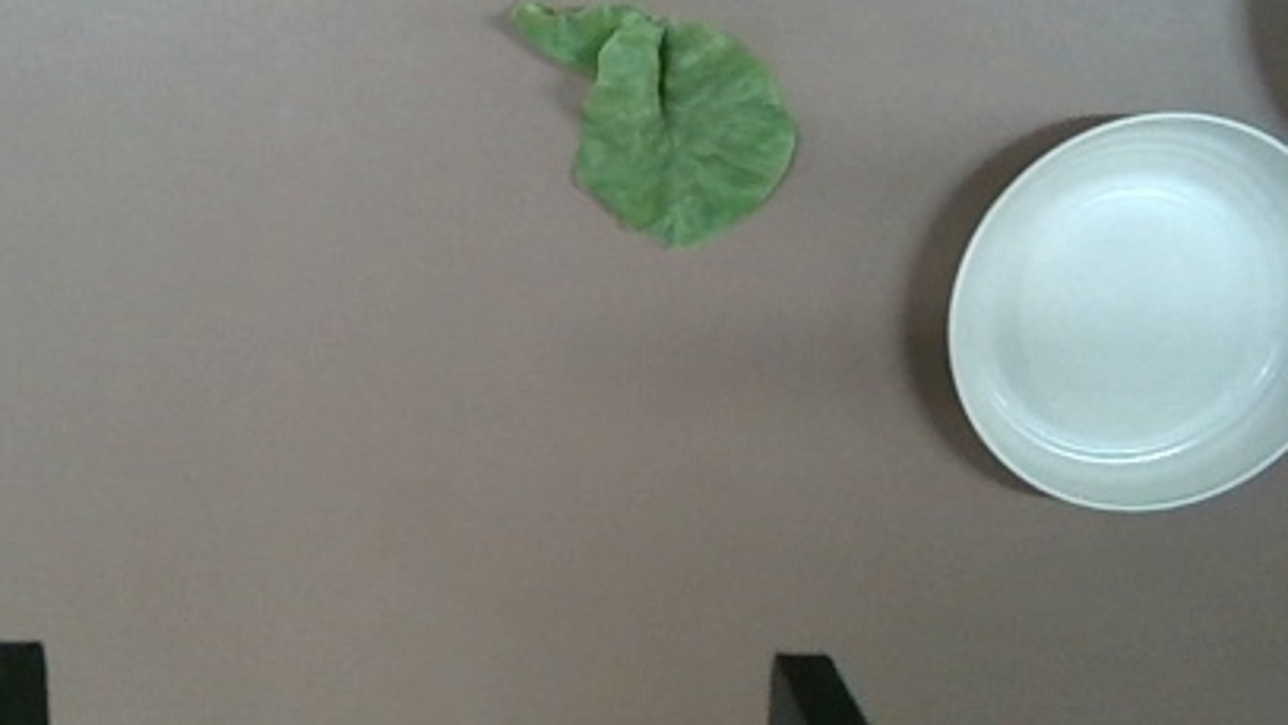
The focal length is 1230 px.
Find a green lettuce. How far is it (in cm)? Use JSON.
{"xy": [685, 144], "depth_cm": 59.2}
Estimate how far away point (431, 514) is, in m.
0.637
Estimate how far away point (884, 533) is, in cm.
63.7
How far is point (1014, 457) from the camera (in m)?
0.606
